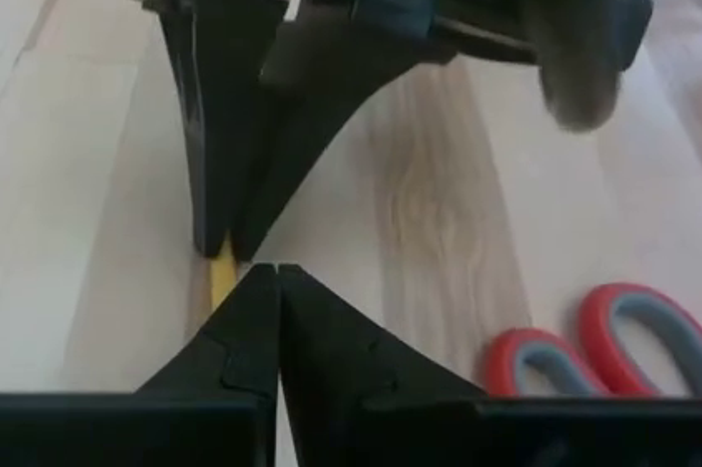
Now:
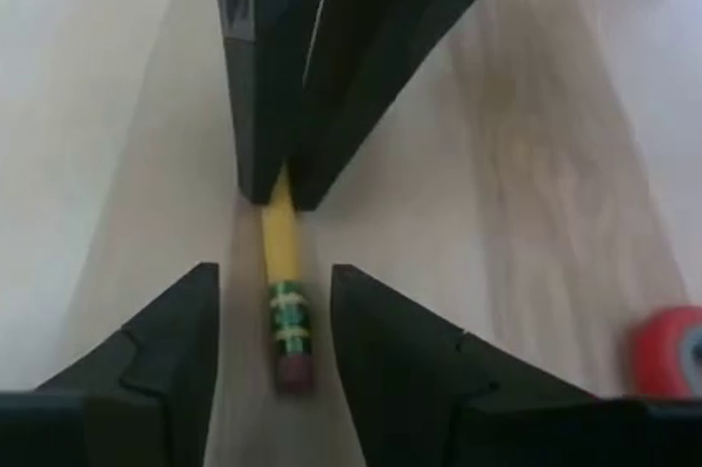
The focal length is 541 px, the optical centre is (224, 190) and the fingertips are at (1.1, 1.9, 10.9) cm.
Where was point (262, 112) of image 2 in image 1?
[210, 191]
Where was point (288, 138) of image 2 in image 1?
[228, 208]
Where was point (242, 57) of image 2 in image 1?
[197, 150]
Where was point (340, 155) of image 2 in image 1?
[270, 217]
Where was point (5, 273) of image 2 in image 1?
[14, 320]
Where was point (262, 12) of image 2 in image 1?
[209, 123]
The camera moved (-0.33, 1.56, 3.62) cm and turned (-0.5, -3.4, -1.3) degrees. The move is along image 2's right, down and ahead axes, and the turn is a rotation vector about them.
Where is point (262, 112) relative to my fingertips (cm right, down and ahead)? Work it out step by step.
Match in image 1: (210, 191)
Lens distortion: small
Corrected for the turn = (210, 191) rotated by (0.5, 3.4, 1.3) degrees = (242, 186)
Shift in y = 186 - 112 = 74 px
Pixels from centre = 186 - 190 = -4 px
Depth = (focal length * move down - pixels from centre * move ahead) / shift = (541 * 1.56 - (-4) * 3.62) / 74 = (843.96 - (-14.48)) / 74 = 858.44 / 74 = 11.6 cm
Right of the camera = (x - centre x) * depth / focal length = (262 - 224) * 11.6 / 541 = 0.8 cm
Down from the camera = (y - centre y) * depth / focal length = (112 - 190) * 11.6 / 541 = -1.7 cm
Offset = (right, down, depth) - fingertips = (0.8, -1.7, 11.6) - (1.1, 1.9, 10.9) = (-0.3, -3.6, 0.7) cm
Would the fingertips close on that exact spot? no
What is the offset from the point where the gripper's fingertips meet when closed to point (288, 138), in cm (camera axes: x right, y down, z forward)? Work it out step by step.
Match in image 1: (228, 208)
Lens distortion: small
Corrected for the turn = (228, 208) rotated by (0.5, 3.4, 1.3) degrees = (260, 204)
Shift in y = 204 - 138 = 66 px
Pixels from centre = 204 - 190 = 14 px
Depth = (focal length * move down - pixels from centre * move ahead) / shift = (541 * 1.56 - 14 * 3.62) / 66 = (843.96 - 50.68) / 66 = 793.28 / 66 = 12.0 cm
Right of the camera = (x - centre x) * depth / focal length = (288 - 224) * 12.0 / 541 = 1.4 cm
Down from the camera = (y - centre y) * depth / focal length = (138 - 190) * 12.0 / 541 = -1.2 cm
Offset = (right, down, depth) - fingertips = (1.4, -1.2, 12.0) - (1.1, 1.9, 10.9) = (0.3, -3.1, 1.1) cm
Would the fingertips close on that exact spot? no
